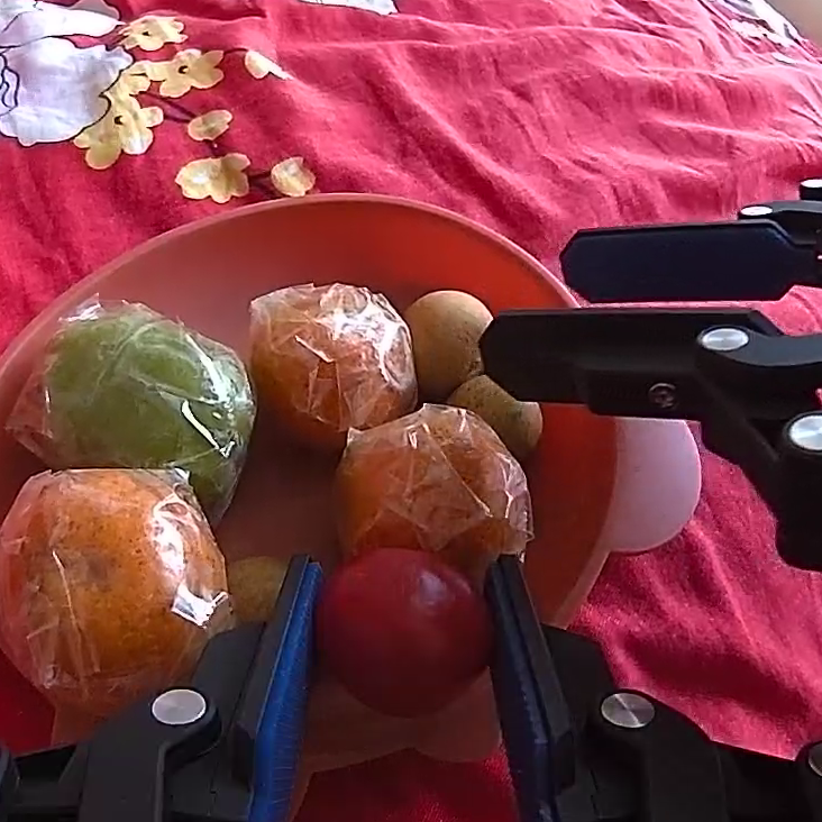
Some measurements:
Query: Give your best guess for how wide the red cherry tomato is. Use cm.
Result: 3 centimetres
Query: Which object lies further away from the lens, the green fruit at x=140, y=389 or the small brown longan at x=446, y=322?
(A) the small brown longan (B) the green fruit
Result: A
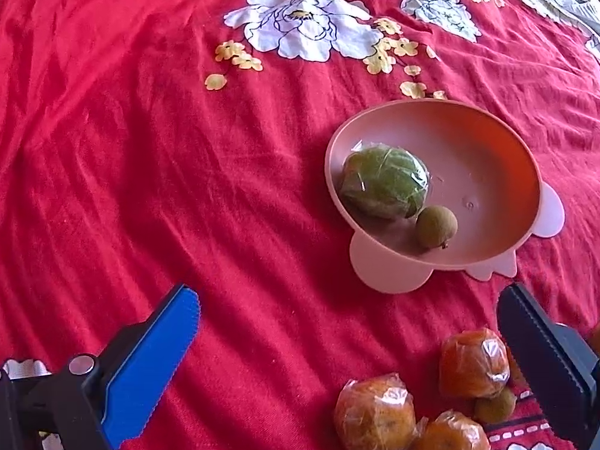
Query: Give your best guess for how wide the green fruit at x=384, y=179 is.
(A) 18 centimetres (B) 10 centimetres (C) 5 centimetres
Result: C
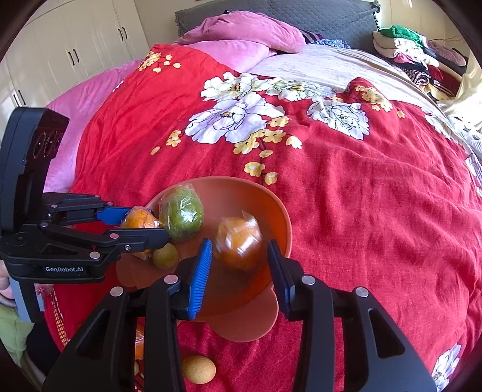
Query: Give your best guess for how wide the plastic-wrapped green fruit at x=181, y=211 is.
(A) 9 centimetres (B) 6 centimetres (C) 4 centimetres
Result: C
